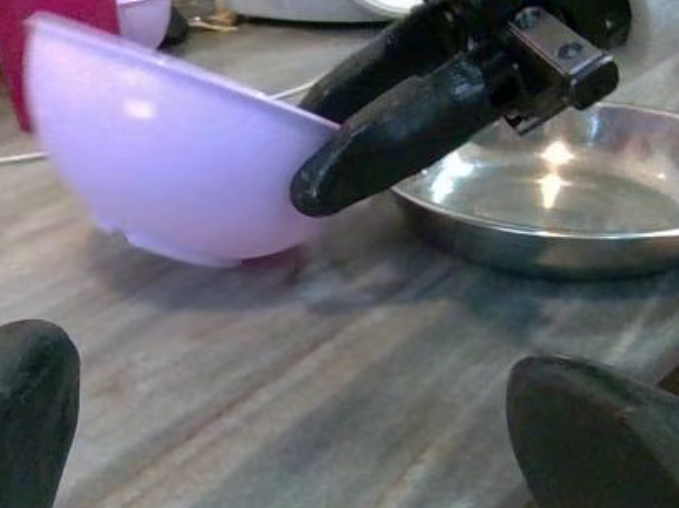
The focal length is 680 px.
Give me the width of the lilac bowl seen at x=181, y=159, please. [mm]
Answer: 93 mm
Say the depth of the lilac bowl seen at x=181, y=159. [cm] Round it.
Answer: 21 cm
